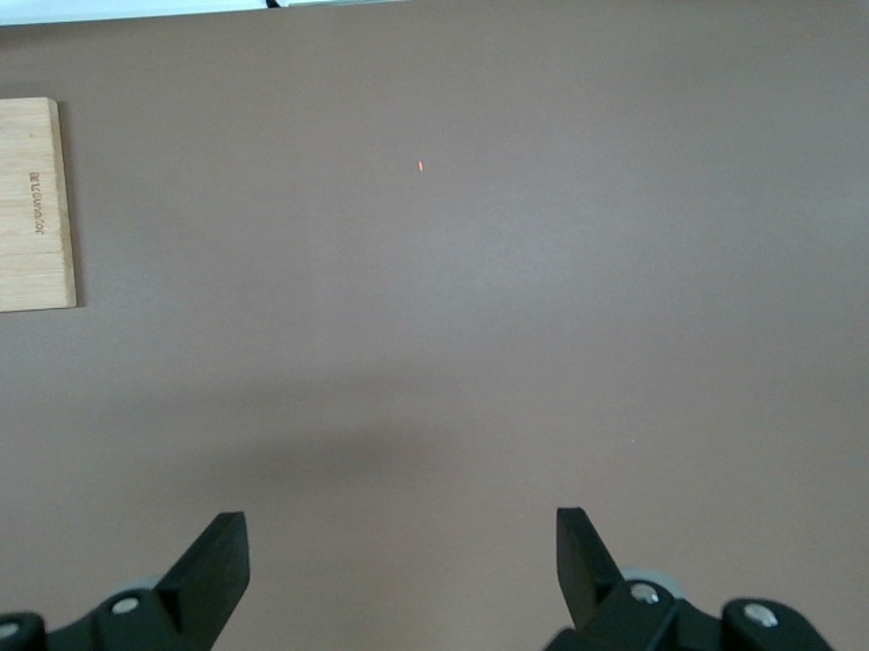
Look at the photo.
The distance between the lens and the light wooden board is sixty centimetres.
